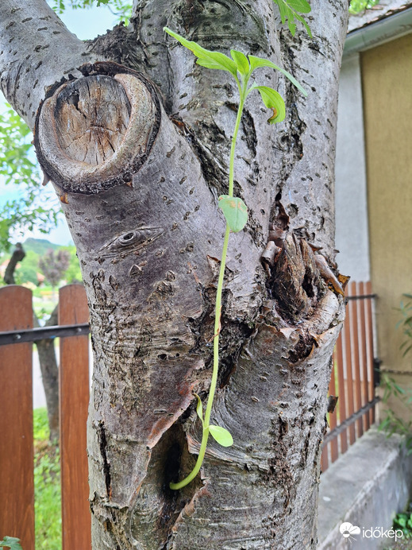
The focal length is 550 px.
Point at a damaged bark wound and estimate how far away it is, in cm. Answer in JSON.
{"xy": [96, 129], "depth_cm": 41.9}
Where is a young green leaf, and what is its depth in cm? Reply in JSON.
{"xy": [206, 55], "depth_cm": 38.4}
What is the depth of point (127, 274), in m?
0.428
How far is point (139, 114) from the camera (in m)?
0.402
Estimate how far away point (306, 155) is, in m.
0.512
